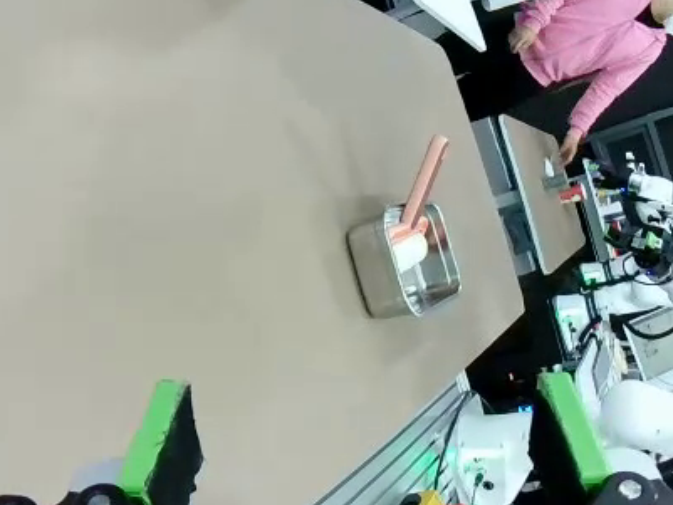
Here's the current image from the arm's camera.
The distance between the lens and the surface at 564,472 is 11.2 cm.
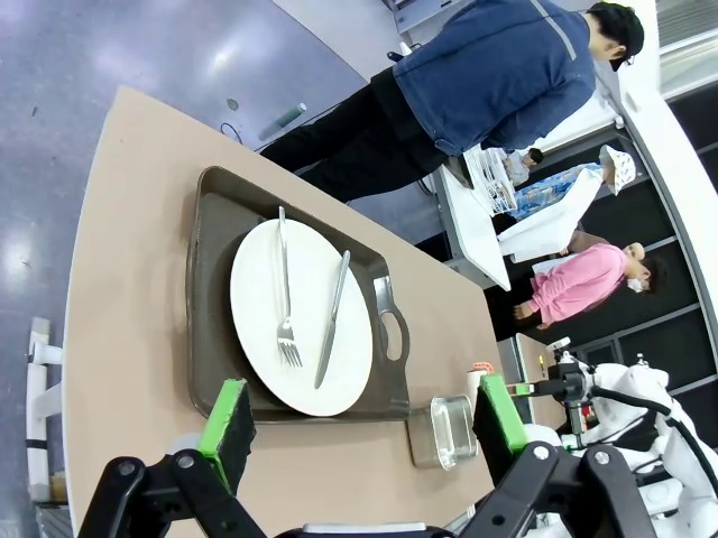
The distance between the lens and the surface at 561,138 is 432.7 cm.
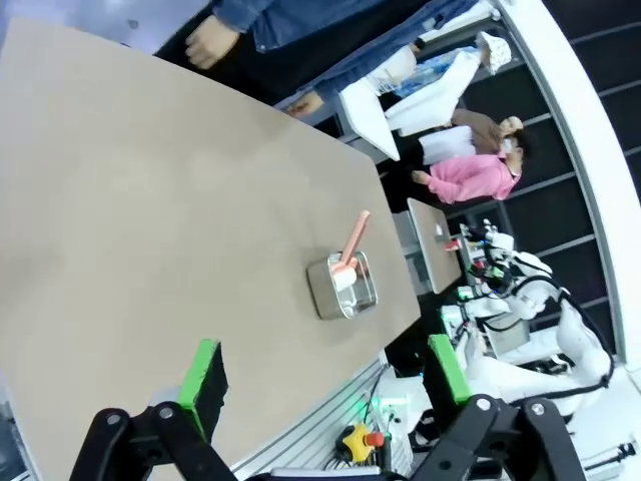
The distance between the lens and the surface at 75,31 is 34.8 cm.
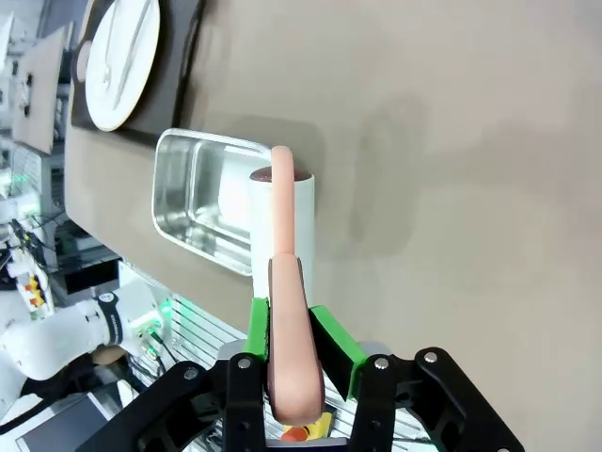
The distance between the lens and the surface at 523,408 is 25.7 cm.
